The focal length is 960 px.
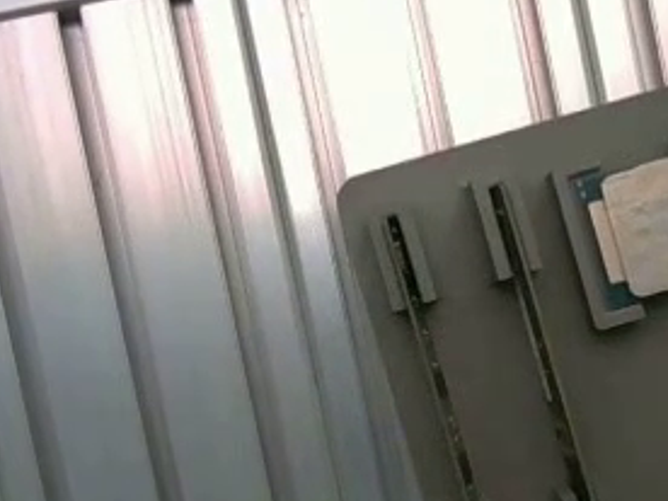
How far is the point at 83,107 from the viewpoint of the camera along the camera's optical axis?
14.26 inches

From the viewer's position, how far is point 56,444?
0.351m

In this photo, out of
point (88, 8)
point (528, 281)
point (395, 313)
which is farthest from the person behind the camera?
point (88, 8)

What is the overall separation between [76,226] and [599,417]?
198mm

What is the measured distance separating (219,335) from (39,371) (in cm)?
6.6

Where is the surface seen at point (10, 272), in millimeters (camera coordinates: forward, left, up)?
(358, 115, -9)

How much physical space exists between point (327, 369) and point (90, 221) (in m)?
0.100

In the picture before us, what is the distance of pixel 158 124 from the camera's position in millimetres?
357

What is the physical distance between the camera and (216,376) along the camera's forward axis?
13.68 inches

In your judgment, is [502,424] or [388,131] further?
[388,131]

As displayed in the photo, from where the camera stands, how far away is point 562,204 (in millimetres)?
320

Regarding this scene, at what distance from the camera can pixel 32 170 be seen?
359 mm

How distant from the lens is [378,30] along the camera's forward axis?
1.154 feet

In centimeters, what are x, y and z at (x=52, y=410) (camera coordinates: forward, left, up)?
(35.2, 10.1, -5.8)

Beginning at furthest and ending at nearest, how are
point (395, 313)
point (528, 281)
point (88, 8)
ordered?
1. point (88, 8)
2. point (395, 313)
3. point (528, 281)

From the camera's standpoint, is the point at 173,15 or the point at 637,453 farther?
the point at 173,15

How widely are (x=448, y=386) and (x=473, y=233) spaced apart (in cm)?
5.4

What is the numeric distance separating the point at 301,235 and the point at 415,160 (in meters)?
0.049

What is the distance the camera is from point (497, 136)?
1.099 feet

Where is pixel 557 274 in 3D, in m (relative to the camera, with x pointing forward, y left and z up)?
(0.326, -0.078, -0.008)

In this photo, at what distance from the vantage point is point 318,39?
0.354 meters

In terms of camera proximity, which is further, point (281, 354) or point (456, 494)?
point (281, 354)
